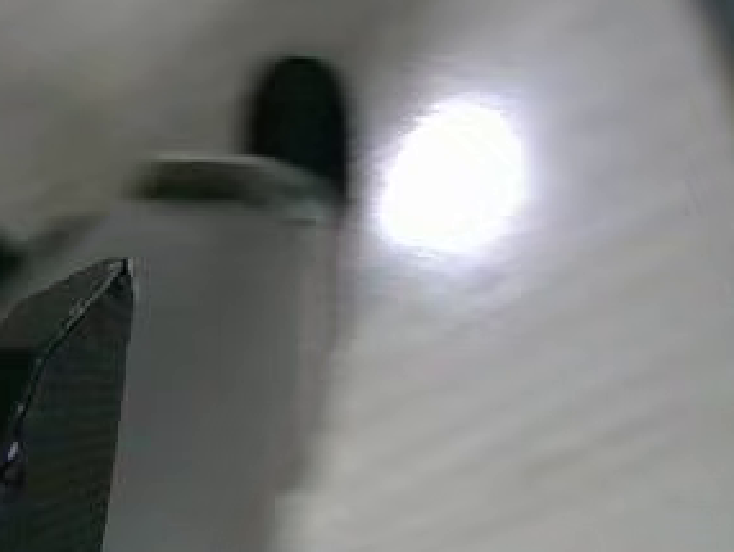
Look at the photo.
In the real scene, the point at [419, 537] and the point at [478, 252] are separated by 209 millimetres, point to point.
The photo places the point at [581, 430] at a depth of 716 millimetres.
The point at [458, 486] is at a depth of 732 millimetres.
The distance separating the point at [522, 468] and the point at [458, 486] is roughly 46 millimetres.
